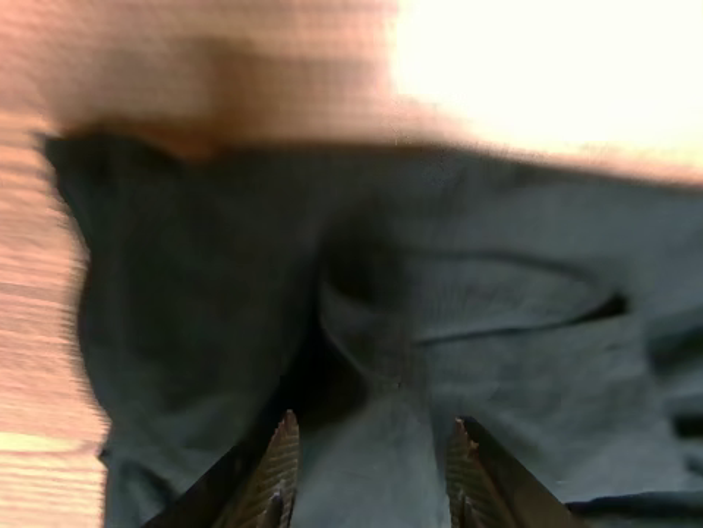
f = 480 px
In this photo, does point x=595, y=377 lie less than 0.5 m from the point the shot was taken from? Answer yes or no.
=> yes
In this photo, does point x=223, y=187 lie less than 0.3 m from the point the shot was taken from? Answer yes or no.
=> yes
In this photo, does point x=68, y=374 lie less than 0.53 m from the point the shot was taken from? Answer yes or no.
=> yes
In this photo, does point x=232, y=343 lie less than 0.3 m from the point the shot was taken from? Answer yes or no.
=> yes
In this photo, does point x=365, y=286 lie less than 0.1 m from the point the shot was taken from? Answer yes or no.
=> no
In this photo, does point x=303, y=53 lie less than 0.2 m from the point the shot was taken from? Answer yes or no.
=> yes
